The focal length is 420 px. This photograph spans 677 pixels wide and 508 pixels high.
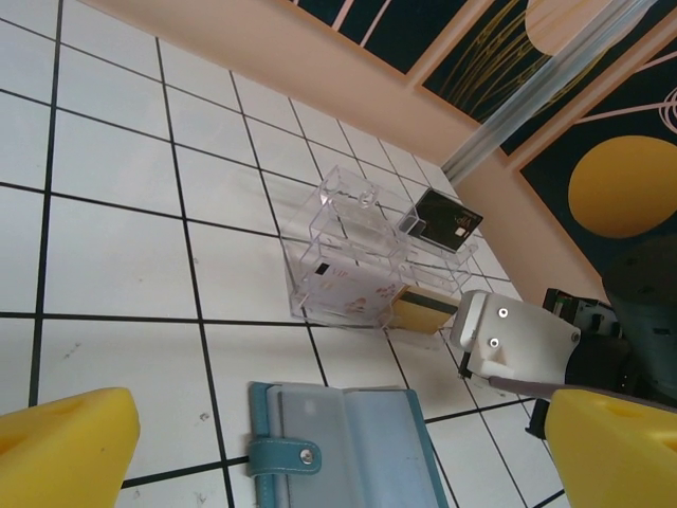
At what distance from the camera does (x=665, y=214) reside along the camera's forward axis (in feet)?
2.138

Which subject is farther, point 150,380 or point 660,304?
point 150,380

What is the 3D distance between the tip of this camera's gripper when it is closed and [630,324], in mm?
171

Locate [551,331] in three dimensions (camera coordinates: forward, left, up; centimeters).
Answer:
(26.5, -13.7, -4.8)

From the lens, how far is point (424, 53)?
0.691 metres

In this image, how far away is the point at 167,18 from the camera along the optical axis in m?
0.517

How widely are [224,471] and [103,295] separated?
0.449 ft

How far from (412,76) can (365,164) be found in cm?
19.4

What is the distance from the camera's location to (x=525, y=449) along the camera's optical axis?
0.455m

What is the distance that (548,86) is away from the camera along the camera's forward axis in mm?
809

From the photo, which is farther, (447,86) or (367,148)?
(447,86)

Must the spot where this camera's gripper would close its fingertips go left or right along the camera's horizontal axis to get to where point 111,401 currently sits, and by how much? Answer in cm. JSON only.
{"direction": "left", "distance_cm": 4.8}

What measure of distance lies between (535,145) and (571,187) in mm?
119

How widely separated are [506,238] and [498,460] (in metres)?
0.514

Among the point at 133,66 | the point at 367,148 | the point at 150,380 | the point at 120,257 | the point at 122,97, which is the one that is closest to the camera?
the point at 150,380

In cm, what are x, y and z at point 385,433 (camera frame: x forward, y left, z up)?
(33.0, -3.9, -14.0)

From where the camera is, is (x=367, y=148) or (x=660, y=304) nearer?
(x=660, y=304)

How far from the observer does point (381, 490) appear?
296 mm

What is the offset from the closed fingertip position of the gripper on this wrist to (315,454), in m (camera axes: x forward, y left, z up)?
(0.183, 0.015, -0.097)

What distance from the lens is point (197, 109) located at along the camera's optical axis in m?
0.469

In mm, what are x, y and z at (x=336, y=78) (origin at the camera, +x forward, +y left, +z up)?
(670, -1, 285)

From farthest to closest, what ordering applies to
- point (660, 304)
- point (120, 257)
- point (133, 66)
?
point (133, 66), point (120, 257), point (660, 304)

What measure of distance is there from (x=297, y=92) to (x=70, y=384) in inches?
21.43

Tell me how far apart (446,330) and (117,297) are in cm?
36.9

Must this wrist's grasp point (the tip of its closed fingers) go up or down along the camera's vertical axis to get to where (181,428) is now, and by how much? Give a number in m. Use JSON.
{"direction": "down", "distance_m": 0.070}

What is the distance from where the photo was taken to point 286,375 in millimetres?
324

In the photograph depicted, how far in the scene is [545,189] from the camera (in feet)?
2.618
